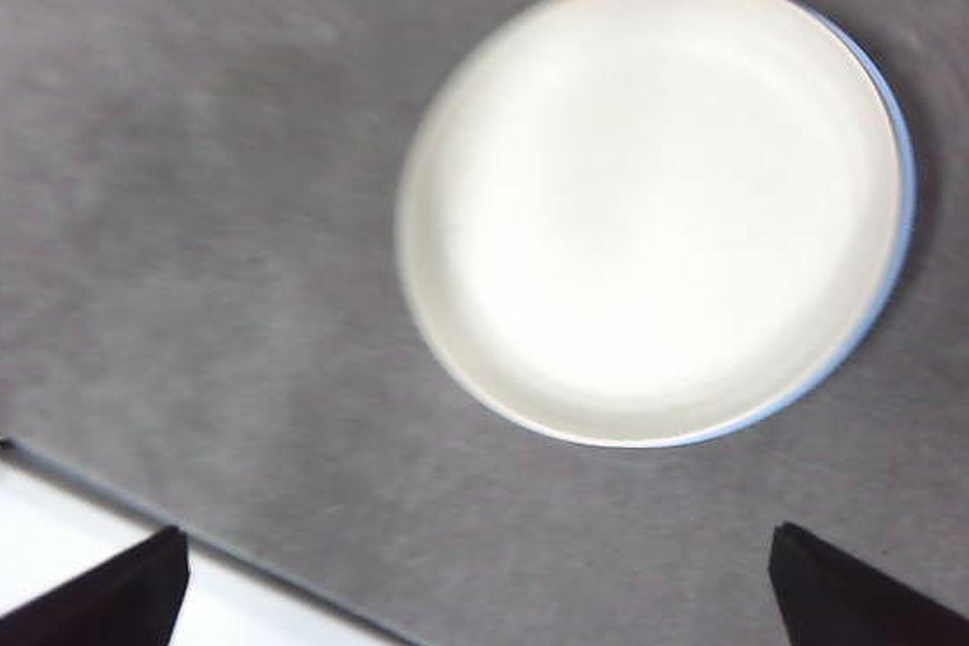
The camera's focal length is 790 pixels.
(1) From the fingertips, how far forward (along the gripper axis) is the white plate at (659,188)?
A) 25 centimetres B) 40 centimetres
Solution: A
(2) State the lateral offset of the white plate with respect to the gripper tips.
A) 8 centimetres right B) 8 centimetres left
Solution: A
